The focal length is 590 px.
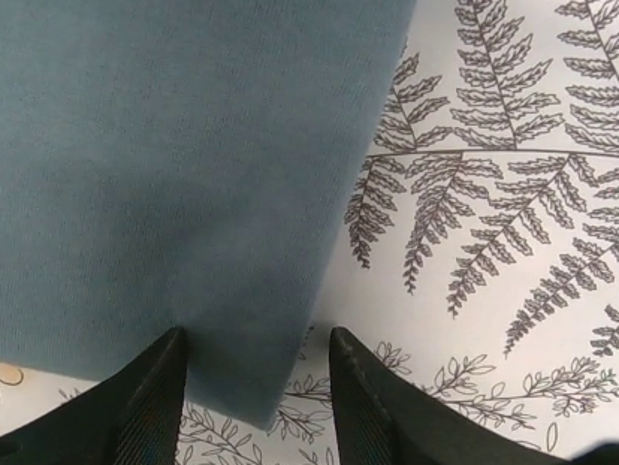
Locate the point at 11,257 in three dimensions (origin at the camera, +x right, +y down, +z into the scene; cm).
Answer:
(-7.3, 0.6, 13.9)

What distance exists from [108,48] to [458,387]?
0.388 feet

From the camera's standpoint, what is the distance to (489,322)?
0.148m

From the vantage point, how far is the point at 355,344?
0.132 metres

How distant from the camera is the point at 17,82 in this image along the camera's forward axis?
0.402 ft

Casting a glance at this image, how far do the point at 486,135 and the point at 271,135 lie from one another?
0.153 ft

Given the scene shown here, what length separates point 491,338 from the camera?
150 millimetres

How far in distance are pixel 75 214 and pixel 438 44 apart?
0.089 meters

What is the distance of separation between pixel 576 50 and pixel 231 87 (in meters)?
0.071

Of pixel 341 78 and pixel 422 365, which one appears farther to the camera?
pixel 422 365

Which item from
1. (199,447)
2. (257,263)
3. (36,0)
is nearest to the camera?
(36,0)

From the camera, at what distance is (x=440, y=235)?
0.140 m

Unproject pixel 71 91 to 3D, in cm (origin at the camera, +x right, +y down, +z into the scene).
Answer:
(-5.1, -3.0, 12.4)

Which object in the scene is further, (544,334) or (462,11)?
(544,334)

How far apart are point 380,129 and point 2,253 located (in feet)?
0.312

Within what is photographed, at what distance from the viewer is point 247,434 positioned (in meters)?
0.164

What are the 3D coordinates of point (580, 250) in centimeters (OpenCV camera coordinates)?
(6.3, 0.4, 14.1)

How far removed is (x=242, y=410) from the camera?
156 mm

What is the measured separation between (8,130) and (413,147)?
0.295 feet

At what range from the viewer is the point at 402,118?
13.1 cm

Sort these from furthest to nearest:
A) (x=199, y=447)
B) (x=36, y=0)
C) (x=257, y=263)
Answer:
(x=199, y=447) → (x=257, y=263) → (x=36, y=0)

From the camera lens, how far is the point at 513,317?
0.148 m

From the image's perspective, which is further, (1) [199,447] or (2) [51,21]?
(1) [199,447]
